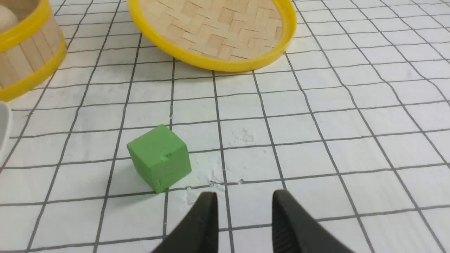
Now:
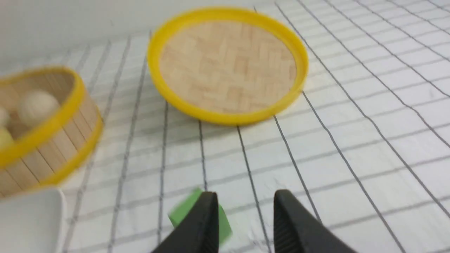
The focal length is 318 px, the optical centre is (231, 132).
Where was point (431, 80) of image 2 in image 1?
[411, 61]
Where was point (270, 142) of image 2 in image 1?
[245, 93]
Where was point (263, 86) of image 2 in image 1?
[246, 37]
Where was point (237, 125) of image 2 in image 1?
[213, 72]
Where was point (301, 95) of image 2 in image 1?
[283, 55]
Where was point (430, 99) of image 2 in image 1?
[407, 78]
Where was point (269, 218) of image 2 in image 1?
[231, 165]
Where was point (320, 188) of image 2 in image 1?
[286, 144]
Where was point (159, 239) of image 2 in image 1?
[113, 170]
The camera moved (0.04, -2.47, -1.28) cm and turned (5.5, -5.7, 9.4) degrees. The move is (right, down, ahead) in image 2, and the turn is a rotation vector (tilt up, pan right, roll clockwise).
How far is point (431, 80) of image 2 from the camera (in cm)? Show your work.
Match in image 1: (411, 61)
Lens distortion: small
With the camera's turn undone = (411, 61) rotated by (-5.5, 5.7, -9.4) degrees = (438, 57)
Parallax in y = 57 - 80 = -23 px
Pixels from centre = 57 - 132 = -75 px
Depth = (focal length · move down - pixels from centre · move ahead) / parallax = (318 · (-2.47) - (-75) · (-1.28)) / (-23) = (-785.46 - 96) / (-23) = -881.46 / (-23) = 38.3 cm
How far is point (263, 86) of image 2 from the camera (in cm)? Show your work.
Match in image 1: (246, 37)
Lens distortion: small
With the camera's turn undone = (246, 37) rotated by (-5.5, 5.7, -9.4) degrees = (264, 65)
Parallax in y = 65 - 86 = -21 px
Pixels from centre = 65 - 132 = -67 px
Depth = (focal length · move down - pixels from centre · move ahead) / parallax = (318 · (-2.47) - (-67) · (-1.28)) / (-21) = (-785.46 - 85.76) / (-21) = -871.22 / (-21) = 41.5 cm
